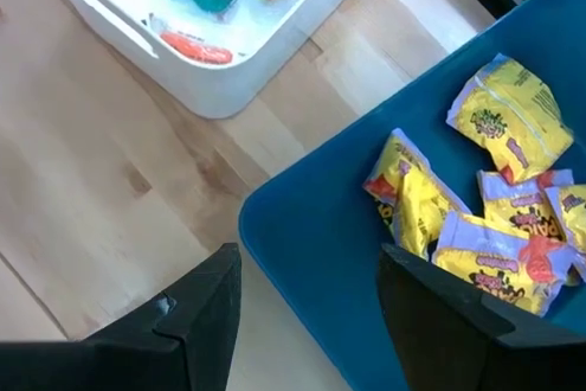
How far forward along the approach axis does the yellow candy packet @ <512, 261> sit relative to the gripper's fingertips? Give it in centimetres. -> ~11 cm.
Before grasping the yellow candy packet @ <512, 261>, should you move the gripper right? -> Yep.
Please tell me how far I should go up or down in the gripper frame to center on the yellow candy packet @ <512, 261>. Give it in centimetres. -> Down: 6 cm.
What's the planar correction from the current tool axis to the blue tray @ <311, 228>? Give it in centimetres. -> Right: 1 cm; down: 5 cm.
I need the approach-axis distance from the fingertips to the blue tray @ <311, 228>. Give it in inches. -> ~5 in.
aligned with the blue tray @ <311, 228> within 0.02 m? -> Nope.
